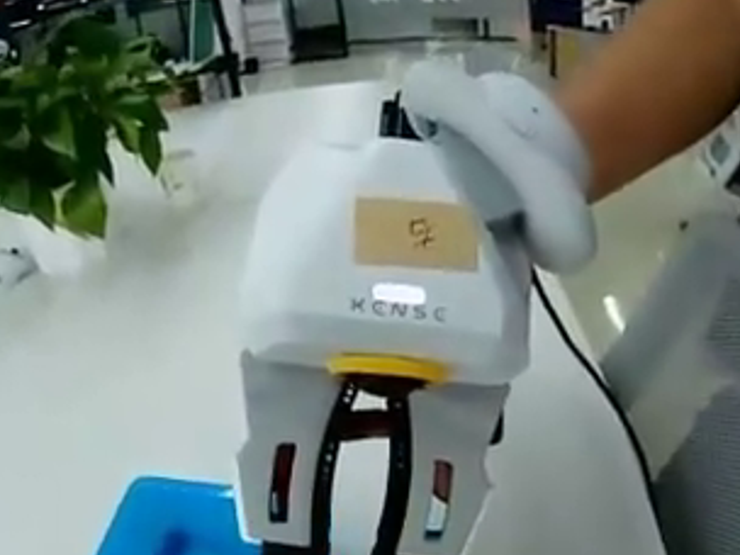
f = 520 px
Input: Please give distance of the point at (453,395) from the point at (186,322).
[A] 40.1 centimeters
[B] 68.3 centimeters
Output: [A] 40.1 centimeters
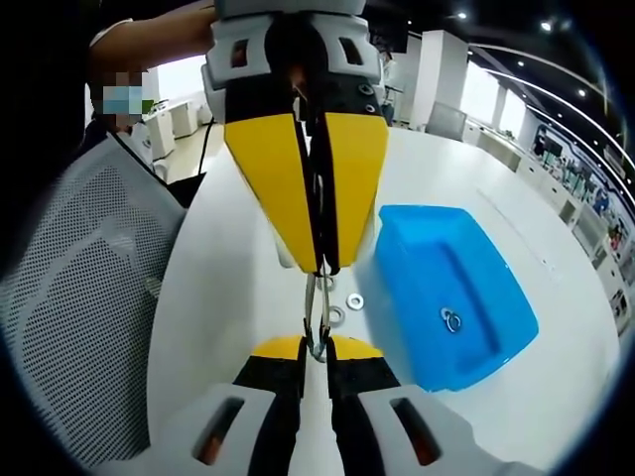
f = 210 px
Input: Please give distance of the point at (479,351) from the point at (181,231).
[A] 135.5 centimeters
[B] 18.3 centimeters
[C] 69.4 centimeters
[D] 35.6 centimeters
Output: [D] 35.6 centimeters
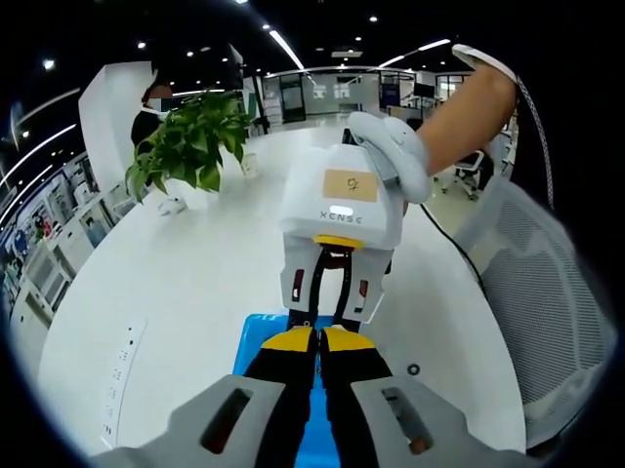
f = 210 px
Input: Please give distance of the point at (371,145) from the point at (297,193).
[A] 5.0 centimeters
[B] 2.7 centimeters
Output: [A] 5.0 centimeters
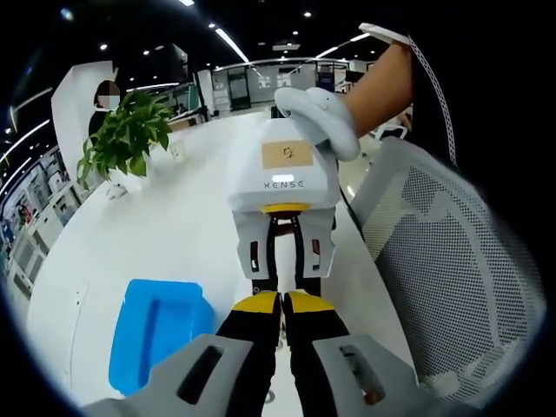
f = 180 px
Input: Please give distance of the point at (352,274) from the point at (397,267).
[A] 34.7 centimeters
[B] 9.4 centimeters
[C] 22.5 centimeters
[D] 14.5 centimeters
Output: [B] 9.4 centimeters
